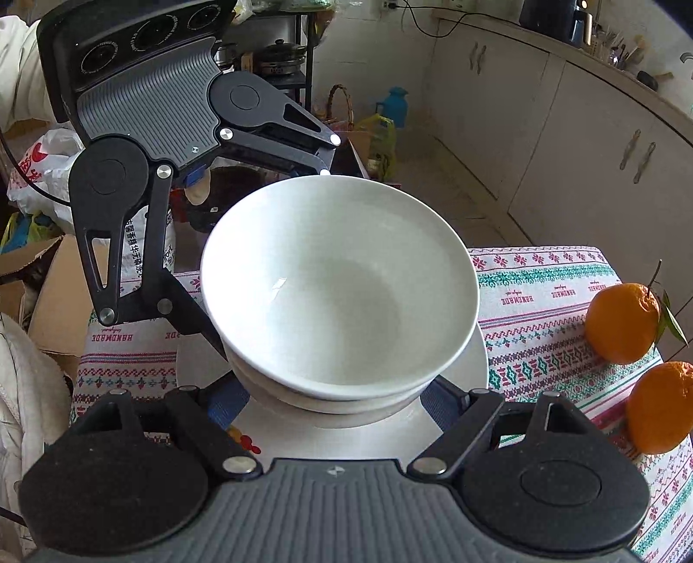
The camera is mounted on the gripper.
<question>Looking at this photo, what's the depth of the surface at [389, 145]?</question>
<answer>1088 millimeters</answer>
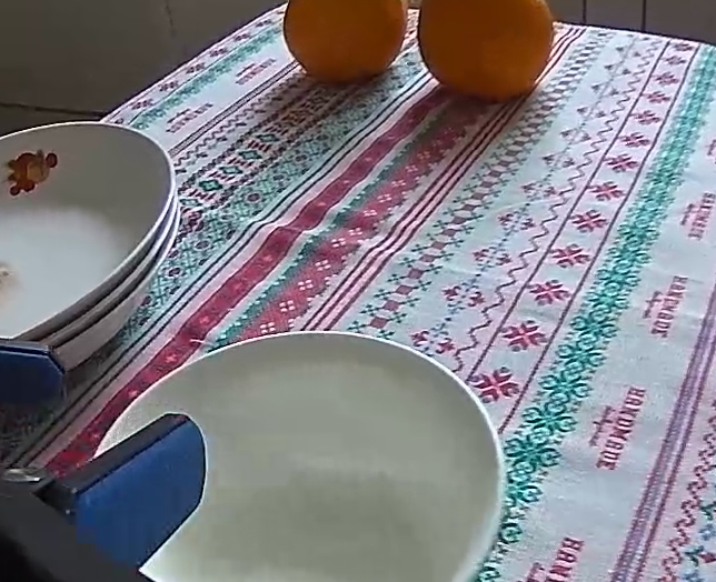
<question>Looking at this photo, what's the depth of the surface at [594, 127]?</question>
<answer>442 millimeters</answer>
